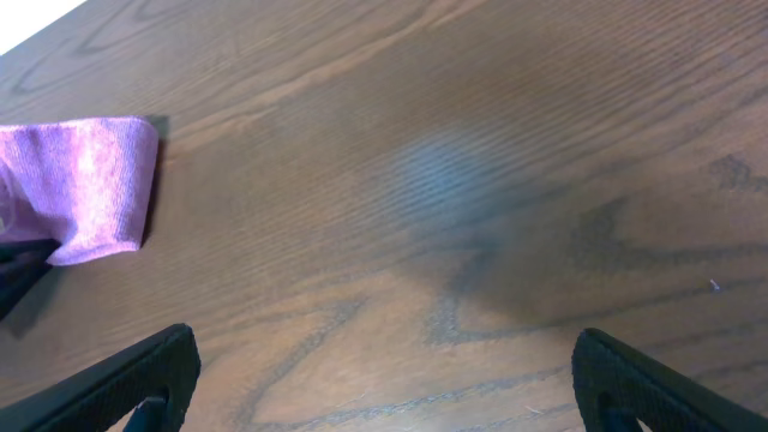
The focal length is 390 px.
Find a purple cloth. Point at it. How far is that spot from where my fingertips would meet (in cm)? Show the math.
Where the fingertips would meet: pixel (379, 357), depth ≈ 9.5 cm
Purple cloth: pixel (78, 162), depth ≈ 33.2 cm
Ahead = object depth - fingertip depth = 33.2 - 9.5 = 23.7 cm
Right of the fingertips ≈ -26.0 cm
Down from the fingertips ≈ -7.9 cm
Total distance = √(ahead² + right² + down²) = √(23.7² + (-26.0)² + (-7.9)²) = 36.1 cm
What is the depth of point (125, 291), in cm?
31.0
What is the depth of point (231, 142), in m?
0.329
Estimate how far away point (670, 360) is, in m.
0.180
